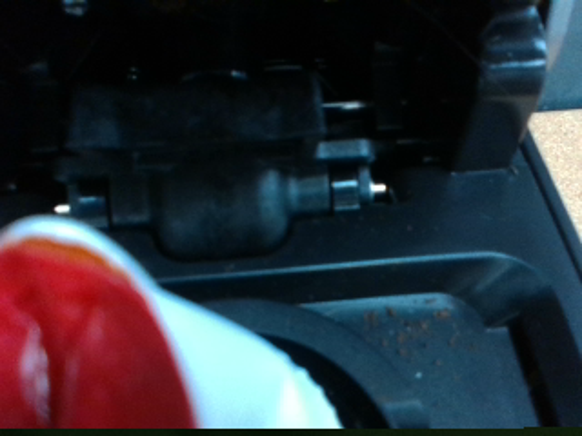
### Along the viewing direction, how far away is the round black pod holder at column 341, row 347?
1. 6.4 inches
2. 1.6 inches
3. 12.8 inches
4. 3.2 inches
4.

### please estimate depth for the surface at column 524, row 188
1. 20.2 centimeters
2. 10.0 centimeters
2.

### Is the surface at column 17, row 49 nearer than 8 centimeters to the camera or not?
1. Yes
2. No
2.

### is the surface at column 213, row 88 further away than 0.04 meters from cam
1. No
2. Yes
2.

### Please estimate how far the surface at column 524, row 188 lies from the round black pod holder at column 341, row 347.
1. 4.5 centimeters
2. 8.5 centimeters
1.

